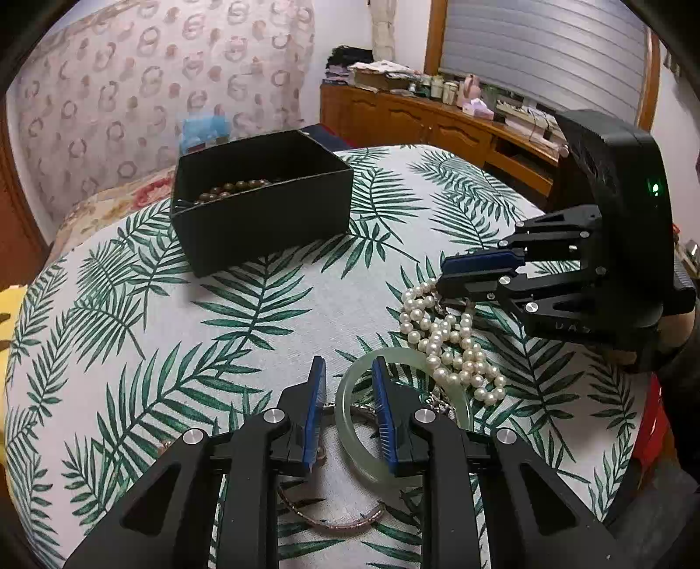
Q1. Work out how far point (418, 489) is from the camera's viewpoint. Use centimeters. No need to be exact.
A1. 10 cm

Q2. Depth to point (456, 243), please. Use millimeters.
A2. 222 mm

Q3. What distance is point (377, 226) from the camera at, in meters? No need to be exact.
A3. 0.23 m

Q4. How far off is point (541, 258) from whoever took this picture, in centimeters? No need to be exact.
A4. 15 cm

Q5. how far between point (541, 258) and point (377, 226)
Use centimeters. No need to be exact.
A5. 14 cm

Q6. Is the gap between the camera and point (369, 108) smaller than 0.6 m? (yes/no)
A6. no

